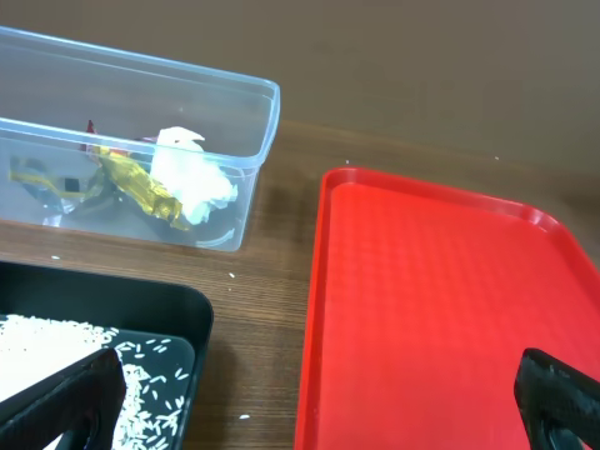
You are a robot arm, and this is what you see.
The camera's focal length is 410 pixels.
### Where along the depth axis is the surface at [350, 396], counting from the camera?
Roughly 26.6 cm.

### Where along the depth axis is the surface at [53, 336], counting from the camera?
Roughly 26.4 cm.

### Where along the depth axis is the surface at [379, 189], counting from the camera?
Roughly 48.8 cm.

